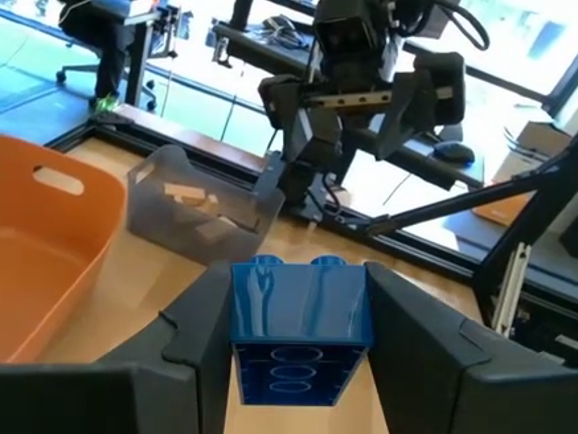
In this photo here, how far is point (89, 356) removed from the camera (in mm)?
409

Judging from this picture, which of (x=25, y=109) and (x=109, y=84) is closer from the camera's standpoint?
(x=109, y=84)

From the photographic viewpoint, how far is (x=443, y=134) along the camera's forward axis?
47.60 inches

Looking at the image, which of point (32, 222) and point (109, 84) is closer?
point (32, 222)

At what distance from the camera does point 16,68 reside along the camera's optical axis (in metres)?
2.839

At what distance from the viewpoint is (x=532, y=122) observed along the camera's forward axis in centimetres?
332.5

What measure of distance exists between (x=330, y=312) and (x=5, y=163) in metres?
0.488

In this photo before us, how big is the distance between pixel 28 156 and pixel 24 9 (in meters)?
3.744

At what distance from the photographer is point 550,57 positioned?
3352 mm

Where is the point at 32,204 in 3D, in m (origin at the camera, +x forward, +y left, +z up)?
(0.475, 0.299, 0.015)

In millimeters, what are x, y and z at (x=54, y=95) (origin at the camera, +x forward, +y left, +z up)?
(2704, 1549, 801)

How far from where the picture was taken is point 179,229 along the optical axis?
554 millimetres

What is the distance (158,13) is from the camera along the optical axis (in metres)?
2.138

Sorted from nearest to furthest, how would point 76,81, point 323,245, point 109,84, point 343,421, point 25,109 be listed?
point 343,421
point 323,245
point 109,84
point 25,109
point 76,81

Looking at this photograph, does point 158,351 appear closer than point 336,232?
Yes

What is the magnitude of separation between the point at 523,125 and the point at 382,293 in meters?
3.798

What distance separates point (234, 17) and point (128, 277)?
0.918 meters

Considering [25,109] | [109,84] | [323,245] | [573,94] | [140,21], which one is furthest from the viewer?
[573,94]

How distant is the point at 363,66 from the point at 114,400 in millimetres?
403

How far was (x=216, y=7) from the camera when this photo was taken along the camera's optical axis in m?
3.224

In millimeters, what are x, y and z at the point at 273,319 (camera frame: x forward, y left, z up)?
(89, 3, -21)

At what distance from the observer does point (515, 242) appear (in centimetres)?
72.4

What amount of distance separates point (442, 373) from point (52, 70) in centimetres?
357.5
